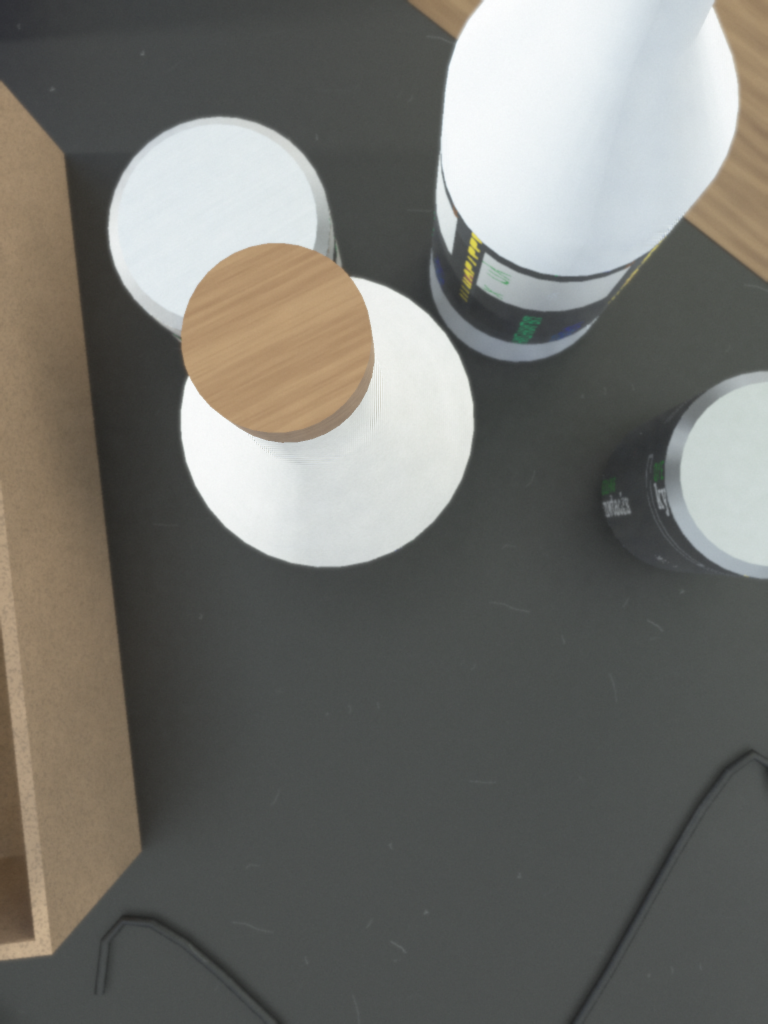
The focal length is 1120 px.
depth of the point at x=431, y=953 (centimeters): 47.0
depth reading for the bottle at x=304, y=387 (centimeters): 17.6
nearer of the point at x=163, y=231 and the point at x=612, y=488: point at x=163, y=231
